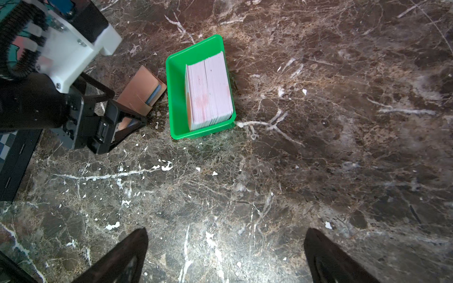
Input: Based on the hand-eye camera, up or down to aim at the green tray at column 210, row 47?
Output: Up.
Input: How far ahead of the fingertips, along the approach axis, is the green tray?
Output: Approximately 21.1 centimetres.
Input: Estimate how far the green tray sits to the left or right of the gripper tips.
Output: 2.3 centimetres to the left.
